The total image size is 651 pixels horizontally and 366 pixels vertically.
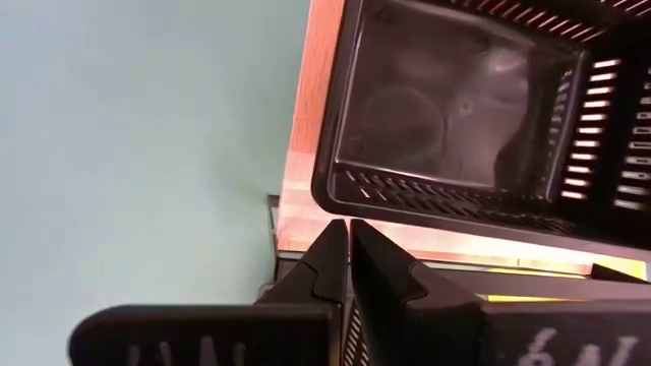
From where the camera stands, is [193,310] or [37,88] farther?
[37,88]

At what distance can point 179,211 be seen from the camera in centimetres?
29.7

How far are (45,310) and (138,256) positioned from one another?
0.090 m

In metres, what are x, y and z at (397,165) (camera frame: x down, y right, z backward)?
(-0.010, 0.045, -0.203)

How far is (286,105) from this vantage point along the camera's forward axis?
0.305m

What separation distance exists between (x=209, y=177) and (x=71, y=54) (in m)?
0.150

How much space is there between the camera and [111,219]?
0.944 feet

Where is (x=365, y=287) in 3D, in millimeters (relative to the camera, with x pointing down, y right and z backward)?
(26, 11, -82)

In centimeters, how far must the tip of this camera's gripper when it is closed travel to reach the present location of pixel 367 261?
2.9

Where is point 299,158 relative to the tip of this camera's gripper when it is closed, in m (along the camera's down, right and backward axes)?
(-0.030, -0.022, -0.053)

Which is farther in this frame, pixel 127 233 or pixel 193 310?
pixel 127 233

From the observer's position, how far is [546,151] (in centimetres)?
22.1

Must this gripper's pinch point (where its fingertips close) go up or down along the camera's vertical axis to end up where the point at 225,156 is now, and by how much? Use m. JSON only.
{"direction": "up", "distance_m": 0.041}

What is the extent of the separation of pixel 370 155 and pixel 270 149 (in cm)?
13.2

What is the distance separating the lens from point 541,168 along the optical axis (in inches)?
8.74

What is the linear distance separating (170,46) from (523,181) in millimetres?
299

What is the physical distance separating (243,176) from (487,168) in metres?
0.201

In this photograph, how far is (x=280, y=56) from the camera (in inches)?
11.81

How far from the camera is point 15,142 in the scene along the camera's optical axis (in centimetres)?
27.0

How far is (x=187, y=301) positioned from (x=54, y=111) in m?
0.200

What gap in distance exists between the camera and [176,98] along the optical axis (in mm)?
288

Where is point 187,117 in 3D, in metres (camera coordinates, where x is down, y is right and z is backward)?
(-0.056, -0.120, -0.291)

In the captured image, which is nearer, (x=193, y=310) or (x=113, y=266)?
(x=193, y=310)

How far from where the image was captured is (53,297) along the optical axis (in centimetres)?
28.5

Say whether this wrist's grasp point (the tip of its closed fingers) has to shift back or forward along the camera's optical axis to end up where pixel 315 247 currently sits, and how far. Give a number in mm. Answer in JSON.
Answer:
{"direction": "back", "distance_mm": 26}
